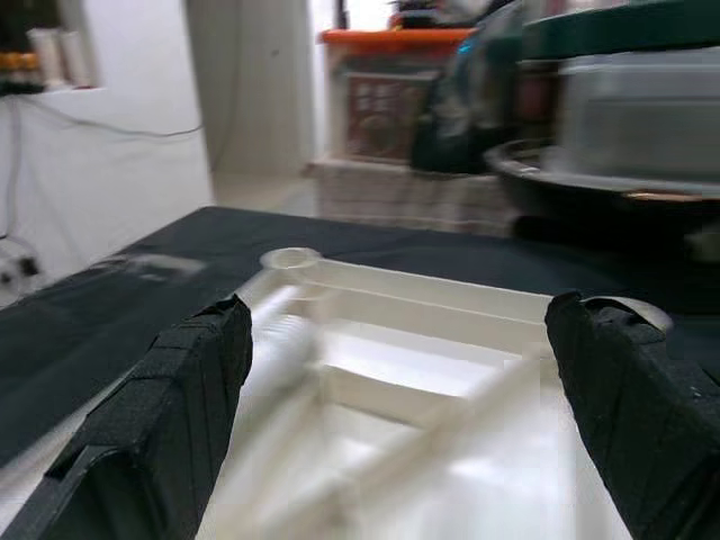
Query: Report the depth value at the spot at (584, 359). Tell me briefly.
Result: Approximately 0.087 m.
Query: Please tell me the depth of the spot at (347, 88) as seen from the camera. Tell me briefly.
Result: 0.940 m from the camera.
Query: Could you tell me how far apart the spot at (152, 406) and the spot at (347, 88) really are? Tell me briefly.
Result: Roughly 0.960 m in a straight line.
